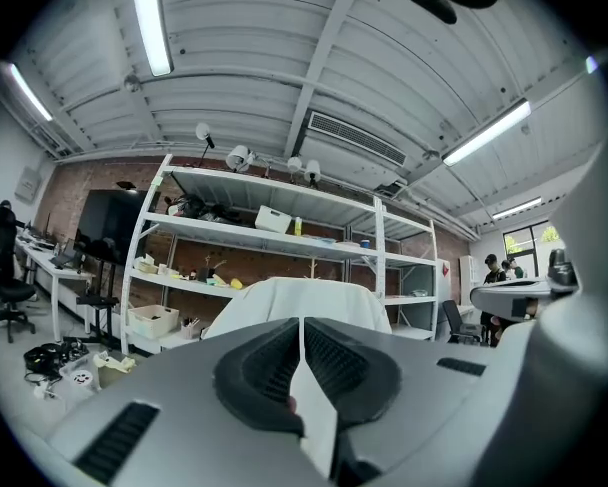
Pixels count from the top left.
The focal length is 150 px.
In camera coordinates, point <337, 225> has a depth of 1.9m.
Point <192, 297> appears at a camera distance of 1.3m.
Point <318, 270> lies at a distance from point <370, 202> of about 1.3m.
